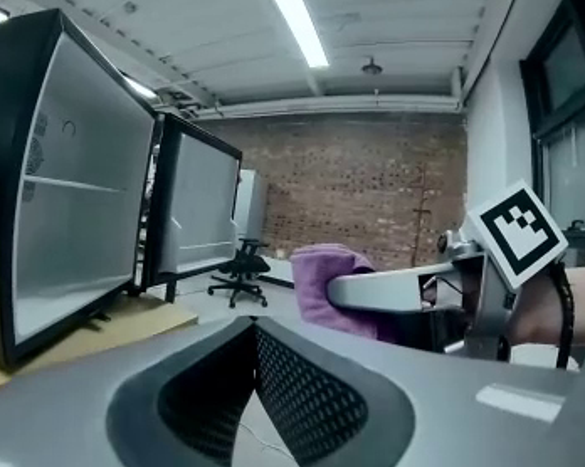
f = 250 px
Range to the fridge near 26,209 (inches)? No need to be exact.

13

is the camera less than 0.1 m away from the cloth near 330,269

no

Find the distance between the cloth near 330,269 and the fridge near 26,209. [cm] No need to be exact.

56

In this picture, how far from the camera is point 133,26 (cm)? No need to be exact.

186

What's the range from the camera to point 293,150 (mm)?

3545

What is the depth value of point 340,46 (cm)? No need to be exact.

229

